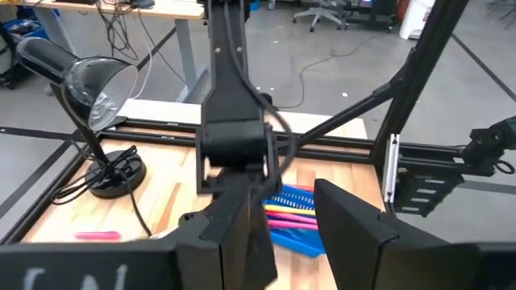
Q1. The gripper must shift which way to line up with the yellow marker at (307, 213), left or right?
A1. Right.

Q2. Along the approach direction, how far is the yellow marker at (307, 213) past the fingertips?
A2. Approx. 35.3 cm.

